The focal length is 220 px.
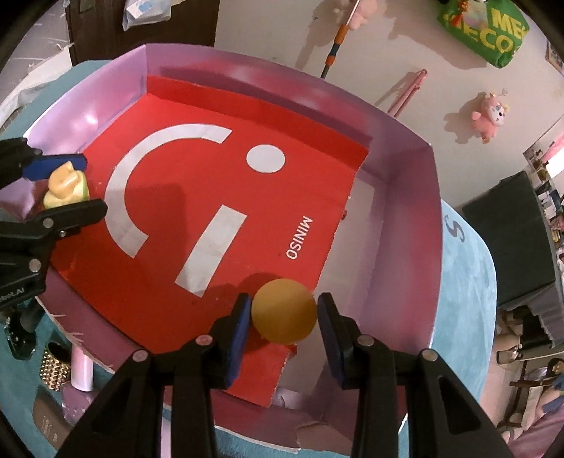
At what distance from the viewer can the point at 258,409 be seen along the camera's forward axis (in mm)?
96

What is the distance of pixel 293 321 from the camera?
10.7 cm

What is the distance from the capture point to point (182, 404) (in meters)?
0.041

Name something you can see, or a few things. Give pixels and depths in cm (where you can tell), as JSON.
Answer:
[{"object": "frog toy", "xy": [64, 184]}, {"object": "orange ball", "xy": [284, 314], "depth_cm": 10.7}, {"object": "box", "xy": [403, 245], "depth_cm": 13.8}, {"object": "pink cylinder", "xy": [82, 371]}]

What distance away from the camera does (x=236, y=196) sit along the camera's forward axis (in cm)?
16.2

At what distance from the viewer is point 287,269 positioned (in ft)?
0.475

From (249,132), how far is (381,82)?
0.990 m

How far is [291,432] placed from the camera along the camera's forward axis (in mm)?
80

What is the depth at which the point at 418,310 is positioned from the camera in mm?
93

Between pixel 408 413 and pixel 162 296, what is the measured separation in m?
0.143

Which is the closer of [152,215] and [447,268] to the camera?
[152,215]

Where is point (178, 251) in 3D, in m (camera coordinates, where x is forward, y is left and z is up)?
(0.136, 0.069, -0.014)

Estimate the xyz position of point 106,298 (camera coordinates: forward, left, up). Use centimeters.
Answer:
(10.7, 11.7, -4.3)

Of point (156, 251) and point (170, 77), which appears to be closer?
point (156, 251)

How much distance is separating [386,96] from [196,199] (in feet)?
3.573

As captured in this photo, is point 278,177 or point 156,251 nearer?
point 156,251

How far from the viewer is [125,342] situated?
94 millimetres

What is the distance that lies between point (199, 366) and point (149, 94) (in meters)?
0.277
